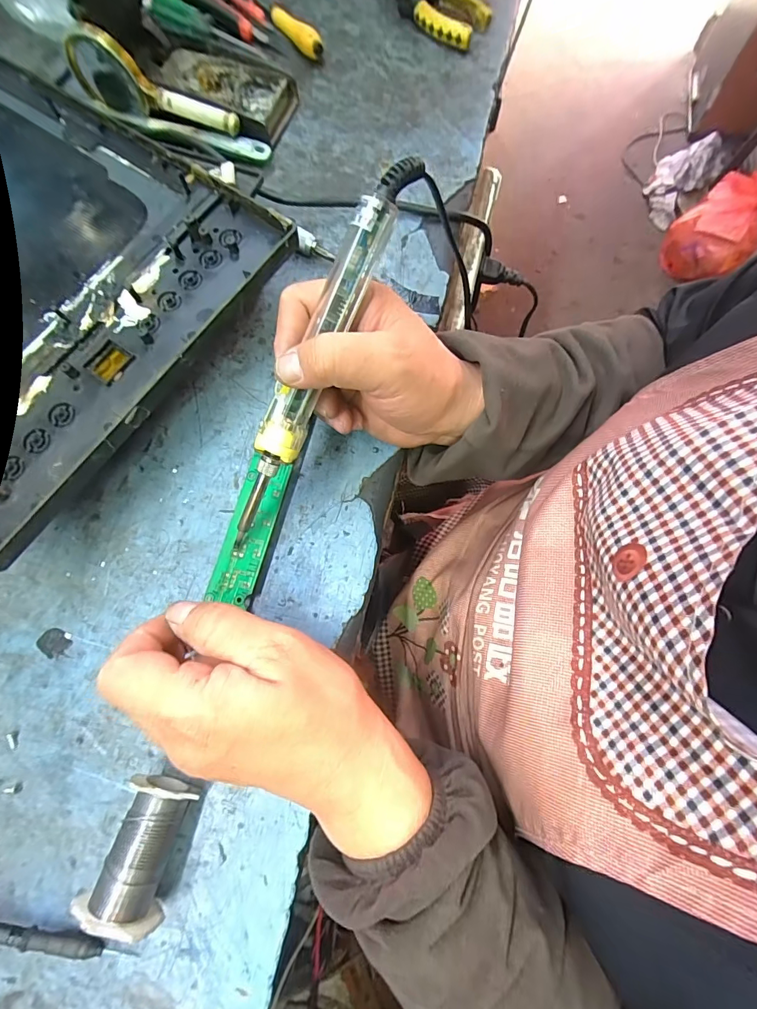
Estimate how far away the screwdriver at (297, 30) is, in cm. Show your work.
Edges: (271, 5), (323, 57)
Physical size parallel to the image plane: about 7.1 cm
Apparent size = sqrt((323 - 271)^2 + (57 - 5)^2) = 74 px
Focal length: about 430 px
Distance from the camera = focal length * physical size / apparent size = 430 * 7.1 / 74 = 41.3 cm
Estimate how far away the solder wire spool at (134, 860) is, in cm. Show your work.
Edges: (182, 780), (104, 939)
Physical size parallel to the image plane: about 9.7 cm
Apparent size = sqrt((182 - 104)^2 + (939 - 780)^2) = 177 px
Distance from the camera = focal length * physical size / apparent size = 430 * 9.7 / 177 = 23.6 cm
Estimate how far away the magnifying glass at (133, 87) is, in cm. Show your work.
Edges: (69, 31), (235, 136)
Physical size parallel to the image plane: about 16.4 cm
Apparent size = sqrt((235 - 69)^2 + (136 - 31)^2) = 196 px
Distance from the camera = focal length * physical size / apparent size = 430 * 16.4 / 196 = 36.0 cm
